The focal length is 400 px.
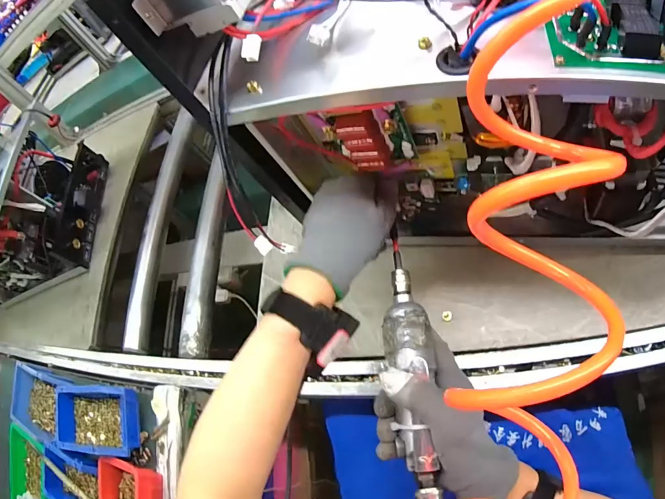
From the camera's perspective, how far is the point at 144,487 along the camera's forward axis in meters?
0.392

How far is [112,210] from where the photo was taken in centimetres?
76.2

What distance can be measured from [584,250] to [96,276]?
83.3 centimetres

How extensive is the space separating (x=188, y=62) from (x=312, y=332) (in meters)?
0.245

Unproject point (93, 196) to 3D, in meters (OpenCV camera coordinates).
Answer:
(-0.520, -0.113, 0.748)

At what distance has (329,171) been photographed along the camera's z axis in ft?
1.335

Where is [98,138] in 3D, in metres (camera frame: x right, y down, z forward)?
(-0.625, -0.287, 0.895)

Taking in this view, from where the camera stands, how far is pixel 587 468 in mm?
352

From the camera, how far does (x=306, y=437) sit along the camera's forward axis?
0.791 m

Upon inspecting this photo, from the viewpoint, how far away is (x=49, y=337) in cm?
69.1

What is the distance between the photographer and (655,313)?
1.072 feet

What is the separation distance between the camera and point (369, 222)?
33.0cm

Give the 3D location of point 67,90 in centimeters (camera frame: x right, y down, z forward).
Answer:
(-107.3, -61.9, 123.9)

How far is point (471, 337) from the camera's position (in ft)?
1.326
